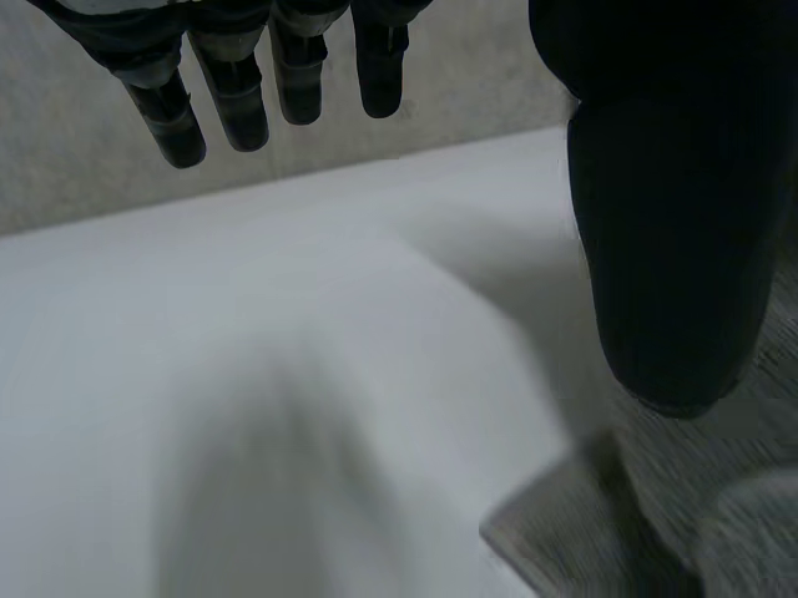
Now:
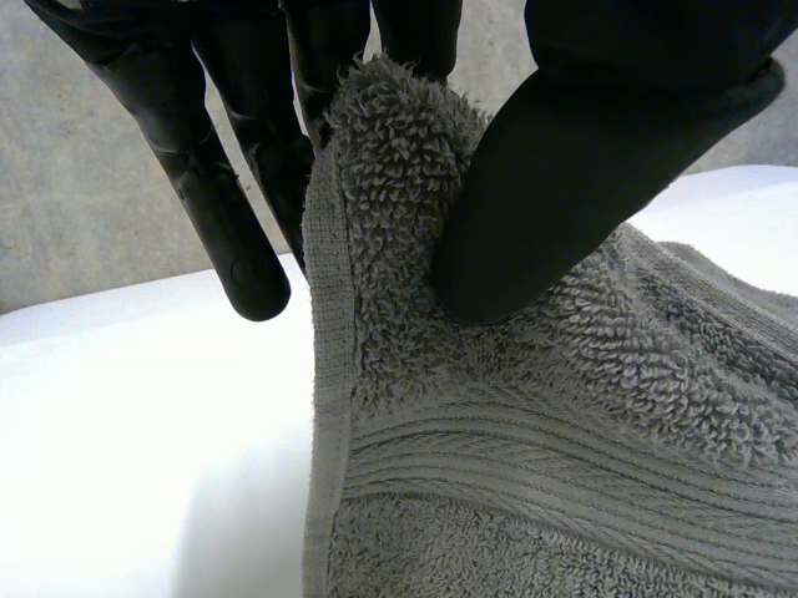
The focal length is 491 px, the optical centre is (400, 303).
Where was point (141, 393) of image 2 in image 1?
out of view
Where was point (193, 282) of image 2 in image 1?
[44, 239]
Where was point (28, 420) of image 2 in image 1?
out of view
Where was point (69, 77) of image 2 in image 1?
out of view
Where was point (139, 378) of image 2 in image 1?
out of view
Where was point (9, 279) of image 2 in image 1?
out of view
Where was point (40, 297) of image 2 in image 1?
out of view
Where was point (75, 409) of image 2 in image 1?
out of view
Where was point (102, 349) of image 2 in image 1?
out of view
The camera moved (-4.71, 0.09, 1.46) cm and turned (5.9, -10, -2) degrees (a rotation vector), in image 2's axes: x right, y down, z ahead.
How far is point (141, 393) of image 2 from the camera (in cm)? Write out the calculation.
In image 1: out of view, so can't triangulate
Estimated depth ≈ 36.6 cm
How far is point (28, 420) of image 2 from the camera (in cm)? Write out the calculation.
In image 1: out of view, so can't triangulate
Estimated depth ≈ 35.1 cm
